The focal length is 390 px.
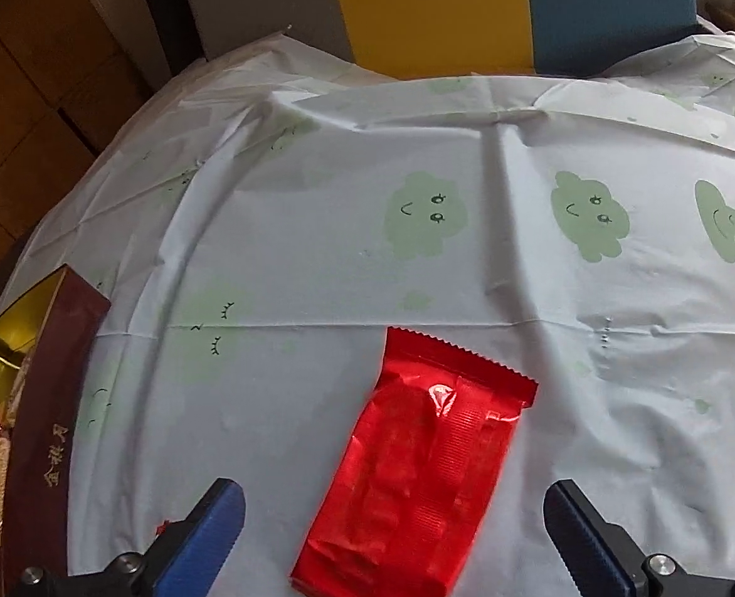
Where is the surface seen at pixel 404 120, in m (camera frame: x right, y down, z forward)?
(0.024, -0.130, 0.256)

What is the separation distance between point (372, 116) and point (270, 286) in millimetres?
162

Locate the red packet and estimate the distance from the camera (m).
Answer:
(421, 486), 0.118 m

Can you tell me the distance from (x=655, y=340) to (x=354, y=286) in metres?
0.14

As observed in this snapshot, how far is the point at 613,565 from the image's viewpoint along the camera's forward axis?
5.5 centimetres

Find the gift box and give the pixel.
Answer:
(55, 411)

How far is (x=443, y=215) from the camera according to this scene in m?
0.20

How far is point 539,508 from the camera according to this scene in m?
0.11

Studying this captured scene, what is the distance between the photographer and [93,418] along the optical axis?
198 mm

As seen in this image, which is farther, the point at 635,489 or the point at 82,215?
the point at 82,215

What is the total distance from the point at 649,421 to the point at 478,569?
3.53 inches

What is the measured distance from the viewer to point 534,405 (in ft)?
0.44

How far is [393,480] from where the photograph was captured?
0.12 metres

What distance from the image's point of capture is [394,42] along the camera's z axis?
691 mm

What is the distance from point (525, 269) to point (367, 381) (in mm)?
89

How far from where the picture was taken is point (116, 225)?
0.33m

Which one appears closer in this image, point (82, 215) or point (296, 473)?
point (296, 473)

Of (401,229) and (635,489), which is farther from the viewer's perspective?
(401,229)

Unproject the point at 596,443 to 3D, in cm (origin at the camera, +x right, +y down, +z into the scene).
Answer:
(8.7, 5.2, 12.0)
